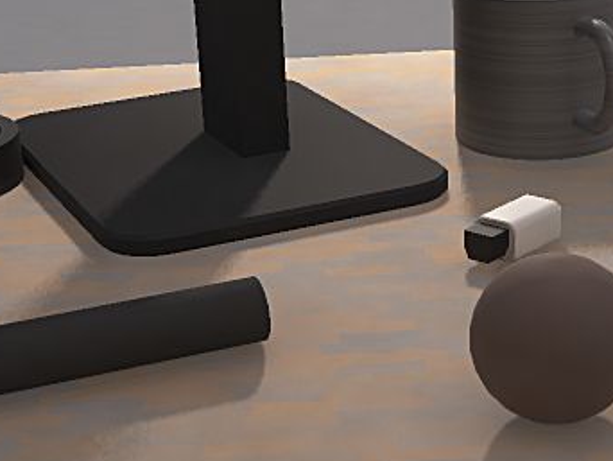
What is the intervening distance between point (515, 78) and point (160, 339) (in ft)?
0.916

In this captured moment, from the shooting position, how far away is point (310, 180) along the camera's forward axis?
2.540 feet

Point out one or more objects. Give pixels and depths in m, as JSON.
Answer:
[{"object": "plug", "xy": [513, 230], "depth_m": 0.685}, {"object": "mug", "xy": [540, 60], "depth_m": 0.798}, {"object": "ball", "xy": [556, 338], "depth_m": 0.521}]

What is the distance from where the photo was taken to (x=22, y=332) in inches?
23.15

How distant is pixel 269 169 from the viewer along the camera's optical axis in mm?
793

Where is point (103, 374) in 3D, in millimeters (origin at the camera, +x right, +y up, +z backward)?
(-75, -53, -610)

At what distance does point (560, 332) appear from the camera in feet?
1.711

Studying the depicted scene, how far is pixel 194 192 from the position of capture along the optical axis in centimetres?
76.6

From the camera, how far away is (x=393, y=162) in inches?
31.21

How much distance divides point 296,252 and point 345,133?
13.9 centimetres

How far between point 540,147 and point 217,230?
7.13 inches

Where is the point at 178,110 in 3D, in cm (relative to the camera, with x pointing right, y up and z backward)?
(-6.9, 6.4, -89.6)

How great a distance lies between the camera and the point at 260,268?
27.58 inches

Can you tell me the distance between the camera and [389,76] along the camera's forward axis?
3.206 feet
